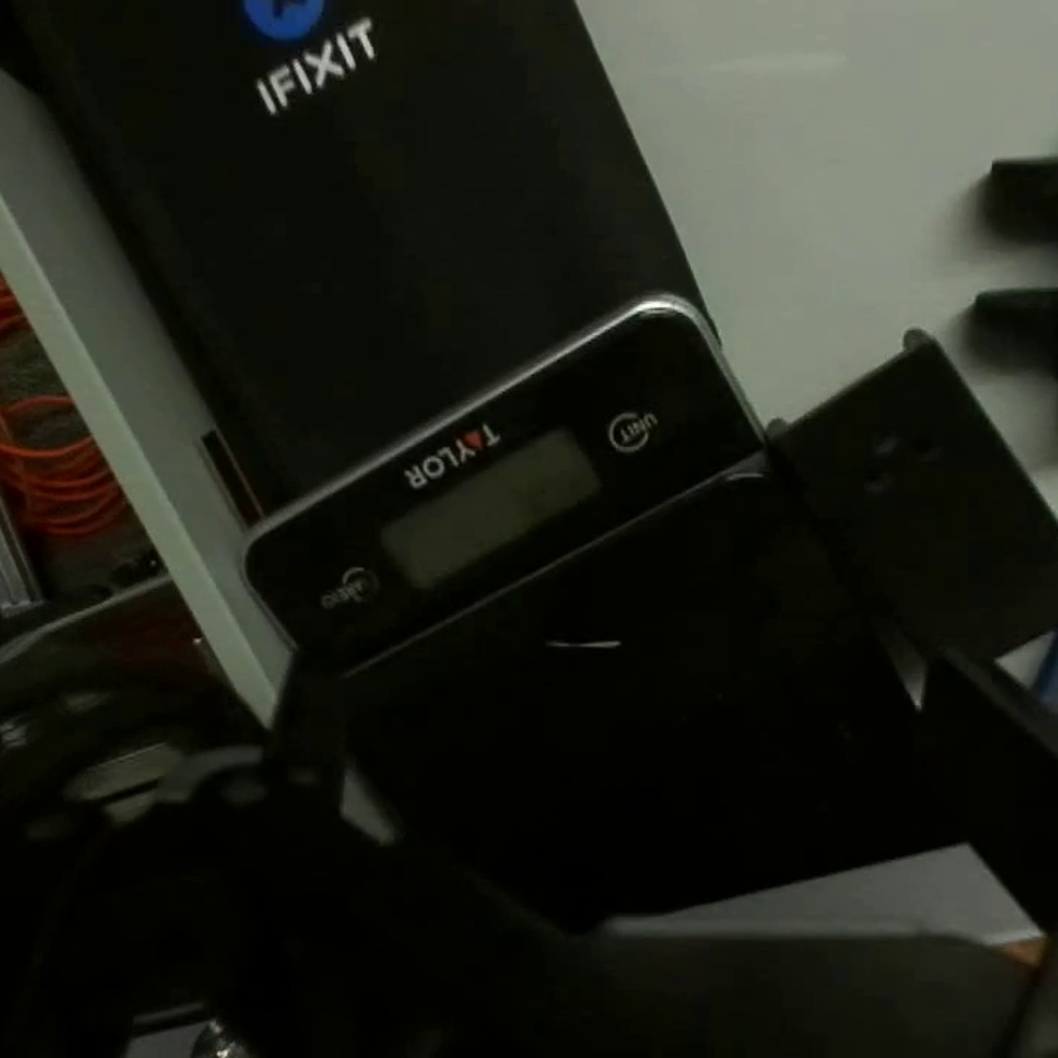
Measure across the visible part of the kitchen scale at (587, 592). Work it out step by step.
True size ~ 19.9 cm
Edges: (393, 810), (1003, 446)
Size in pixels = sqrt((1003 - 393)**2 + (810 - 446)**2) = 710 px
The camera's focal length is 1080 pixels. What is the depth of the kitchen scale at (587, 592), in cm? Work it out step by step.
Distance from the camera = focal length * true size / size in pixels = 1080 * 19.9 / 710 = 30.3 cm
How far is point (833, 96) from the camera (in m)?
0.280
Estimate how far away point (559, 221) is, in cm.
28.1
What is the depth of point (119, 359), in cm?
30.2
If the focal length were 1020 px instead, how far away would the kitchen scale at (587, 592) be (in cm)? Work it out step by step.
Distance from the camera = focal length * true size / size in pixels = 1020 * 19.9 / 710 = 28.6 cm
